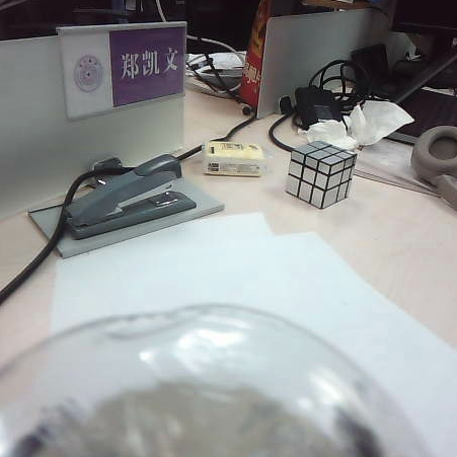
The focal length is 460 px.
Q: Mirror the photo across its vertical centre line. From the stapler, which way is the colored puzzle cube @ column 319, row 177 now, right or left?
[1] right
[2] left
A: [2] left
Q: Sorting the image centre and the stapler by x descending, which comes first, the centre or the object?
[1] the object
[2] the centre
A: [2] the centre
